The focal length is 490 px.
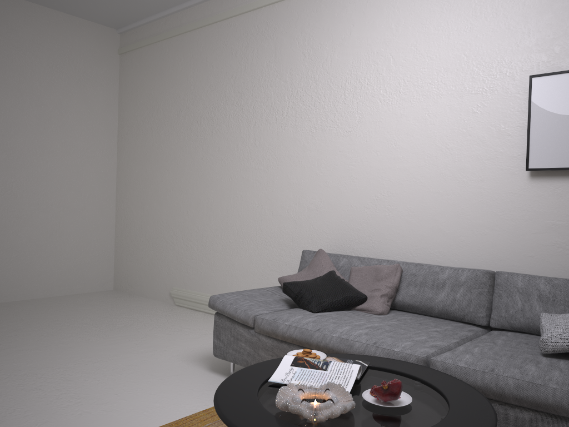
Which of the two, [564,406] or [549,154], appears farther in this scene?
[549,154]

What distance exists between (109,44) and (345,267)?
4406 mm

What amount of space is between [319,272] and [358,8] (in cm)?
208

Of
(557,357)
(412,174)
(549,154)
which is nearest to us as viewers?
(557,357)

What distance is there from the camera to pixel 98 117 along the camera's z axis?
5.92 m

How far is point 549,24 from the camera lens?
2966 millimetres

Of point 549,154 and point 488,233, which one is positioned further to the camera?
point 488,233

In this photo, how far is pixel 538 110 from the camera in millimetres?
2941

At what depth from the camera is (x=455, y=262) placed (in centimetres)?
333

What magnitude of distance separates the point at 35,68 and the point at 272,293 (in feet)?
13.0

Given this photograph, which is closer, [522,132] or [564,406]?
[564,406]

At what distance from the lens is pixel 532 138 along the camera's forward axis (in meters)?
2.96

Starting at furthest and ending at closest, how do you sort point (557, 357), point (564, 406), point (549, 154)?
point (549, 154) > point (557, 357) > point (564, 406)

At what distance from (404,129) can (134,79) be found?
12.2ft

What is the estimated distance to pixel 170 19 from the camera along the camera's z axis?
17.8ft

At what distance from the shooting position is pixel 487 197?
10.5 ft

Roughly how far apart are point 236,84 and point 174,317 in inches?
91.2

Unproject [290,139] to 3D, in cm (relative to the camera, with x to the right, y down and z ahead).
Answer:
(-12, -65, 429)

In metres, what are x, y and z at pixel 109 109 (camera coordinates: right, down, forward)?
(-2.38, -1.28, 6.02)

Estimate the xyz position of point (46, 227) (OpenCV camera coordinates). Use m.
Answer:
(-2.87, 0.15, 5.50)

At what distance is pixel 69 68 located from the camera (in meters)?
5.64

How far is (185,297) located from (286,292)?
2318 millimetres

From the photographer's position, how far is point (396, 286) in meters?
3.12
